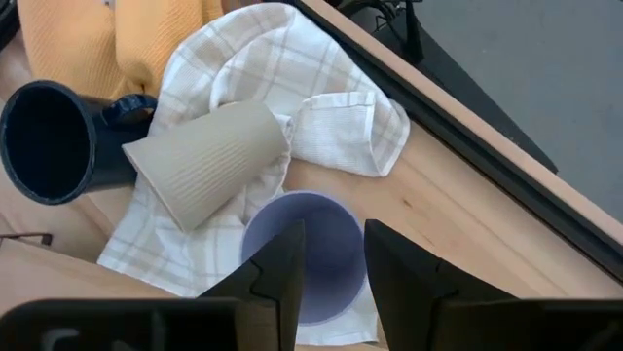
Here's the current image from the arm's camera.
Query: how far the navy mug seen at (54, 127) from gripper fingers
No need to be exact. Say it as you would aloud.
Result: thirty-one centimetres
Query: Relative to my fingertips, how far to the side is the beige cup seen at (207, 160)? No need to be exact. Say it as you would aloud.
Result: left eight centimetres
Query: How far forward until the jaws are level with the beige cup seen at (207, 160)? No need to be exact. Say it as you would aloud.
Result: twelve centimetres
